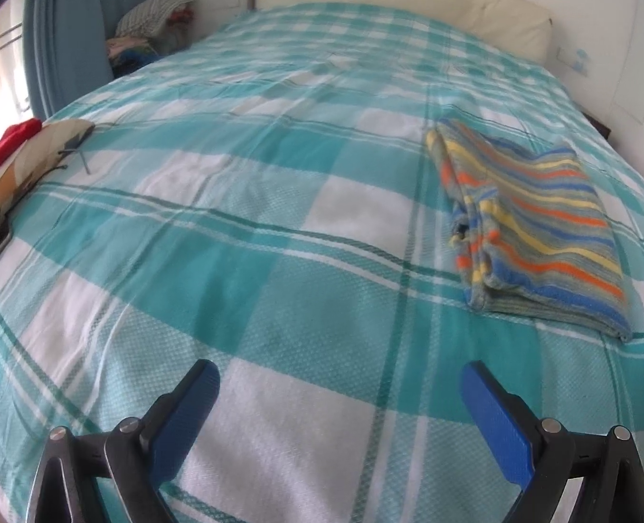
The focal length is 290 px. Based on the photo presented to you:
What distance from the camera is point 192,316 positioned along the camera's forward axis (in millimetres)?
148

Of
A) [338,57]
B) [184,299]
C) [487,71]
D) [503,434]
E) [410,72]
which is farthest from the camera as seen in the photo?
[487,71]

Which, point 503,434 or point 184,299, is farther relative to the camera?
point 184,299

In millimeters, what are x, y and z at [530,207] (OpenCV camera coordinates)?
(198, -55, 226)

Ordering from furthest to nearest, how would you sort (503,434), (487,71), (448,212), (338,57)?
1. (487,71)
2. (338,57)
3. (448,212)
4. (503,434)

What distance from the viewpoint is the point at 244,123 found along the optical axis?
30.4 cm

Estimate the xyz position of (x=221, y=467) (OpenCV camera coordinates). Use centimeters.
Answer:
(-4.5, 8.7, 9.8)

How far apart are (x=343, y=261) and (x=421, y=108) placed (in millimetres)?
304

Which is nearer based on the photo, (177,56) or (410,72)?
(410,72)

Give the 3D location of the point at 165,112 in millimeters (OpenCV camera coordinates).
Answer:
(-243, -233, 365)

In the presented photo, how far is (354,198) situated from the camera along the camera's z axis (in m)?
0.220

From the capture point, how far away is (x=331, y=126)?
0.982 ft

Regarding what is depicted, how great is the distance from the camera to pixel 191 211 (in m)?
0.206

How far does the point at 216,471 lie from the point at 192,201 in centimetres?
18.8

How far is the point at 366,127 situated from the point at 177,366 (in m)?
0.291

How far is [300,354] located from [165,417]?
3.11 inches

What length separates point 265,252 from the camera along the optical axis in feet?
0.590

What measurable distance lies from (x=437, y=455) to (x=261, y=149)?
0.275 meters

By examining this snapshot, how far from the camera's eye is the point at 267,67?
53.0 cm

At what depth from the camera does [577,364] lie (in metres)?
0.125

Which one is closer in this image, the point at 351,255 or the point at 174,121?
the point at 351,255

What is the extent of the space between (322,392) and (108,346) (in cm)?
12.5

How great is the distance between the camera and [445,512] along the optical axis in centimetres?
8.4
